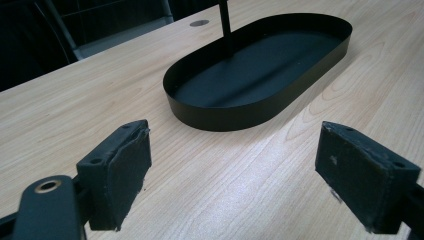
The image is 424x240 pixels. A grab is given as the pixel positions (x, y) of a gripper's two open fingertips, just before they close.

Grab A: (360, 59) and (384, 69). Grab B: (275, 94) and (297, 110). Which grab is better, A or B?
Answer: B

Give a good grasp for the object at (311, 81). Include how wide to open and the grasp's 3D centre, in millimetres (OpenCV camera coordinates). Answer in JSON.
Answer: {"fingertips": [[277, 86], [308, 111]], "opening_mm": 56, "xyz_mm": [86, -25, 235]}

